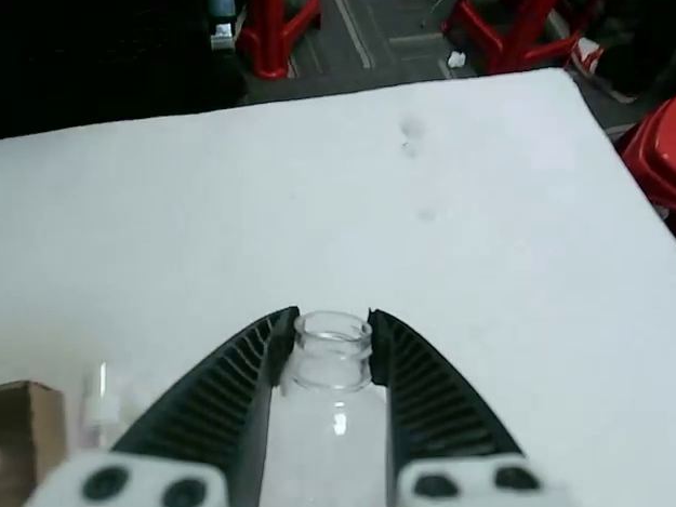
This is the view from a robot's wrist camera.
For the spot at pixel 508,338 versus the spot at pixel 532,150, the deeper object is the spot at pixel 532,150.
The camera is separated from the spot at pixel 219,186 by 41.7 cm.
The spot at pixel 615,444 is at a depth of 35.5 cm.
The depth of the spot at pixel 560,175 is 46.2 cm.
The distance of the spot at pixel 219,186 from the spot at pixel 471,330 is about 24.0 cm.
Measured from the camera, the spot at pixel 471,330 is 38.3 cm away.
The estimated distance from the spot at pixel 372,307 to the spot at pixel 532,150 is 23.3 cm.
